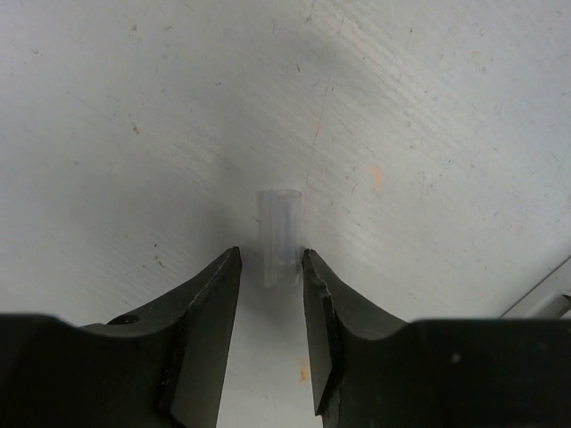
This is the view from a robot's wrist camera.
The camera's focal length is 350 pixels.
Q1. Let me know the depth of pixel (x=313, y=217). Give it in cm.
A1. It's 14.3 centimeters away.

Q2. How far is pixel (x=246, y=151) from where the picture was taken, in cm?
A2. I'd say 13.3 centimeters.

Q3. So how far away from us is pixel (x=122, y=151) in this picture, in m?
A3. Depth: 0.134 meters.

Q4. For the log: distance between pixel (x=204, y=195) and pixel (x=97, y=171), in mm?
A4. It comes to 43 millimeters.

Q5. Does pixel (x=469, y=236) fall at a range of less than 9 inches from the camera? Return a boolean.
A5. True

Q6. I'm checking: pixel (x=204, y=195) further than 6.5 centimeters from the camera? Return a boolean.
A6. True

